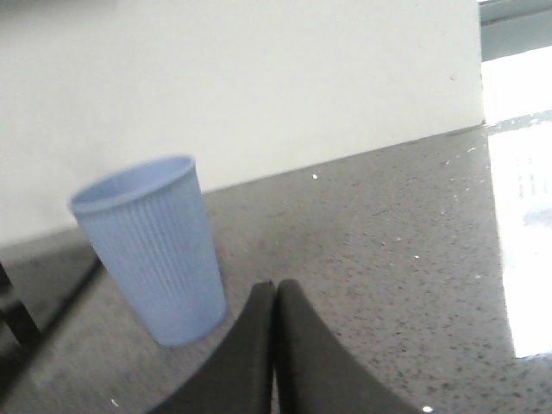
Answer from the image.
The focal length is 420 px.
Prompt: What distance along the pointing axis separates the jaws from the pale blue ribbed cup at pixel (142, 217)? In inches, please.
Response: 4.8 inches

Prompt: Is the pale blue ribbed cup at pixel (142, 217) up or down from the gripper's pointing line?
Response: Down

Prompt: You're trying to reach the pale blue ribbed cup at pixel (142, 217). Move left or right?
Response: Left

